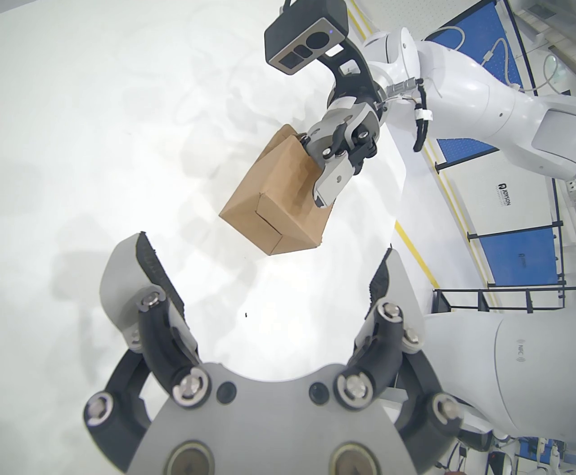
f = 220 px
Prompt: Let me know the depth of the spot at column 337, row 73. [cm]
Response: 22.5 centimetres

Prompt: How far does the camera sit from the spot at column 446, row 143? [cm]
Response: 242.3 centimetres

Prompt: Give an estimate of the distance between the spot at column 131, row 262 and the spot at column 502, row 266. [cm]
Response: 439.9 centimetres

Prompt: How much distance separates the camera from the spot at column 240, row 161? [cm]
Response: 26.3 centimetres

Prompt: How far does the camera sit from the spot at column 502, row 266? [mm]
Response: 2907 millimetres

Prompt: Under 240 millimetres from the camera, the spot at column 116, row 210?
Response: Yes

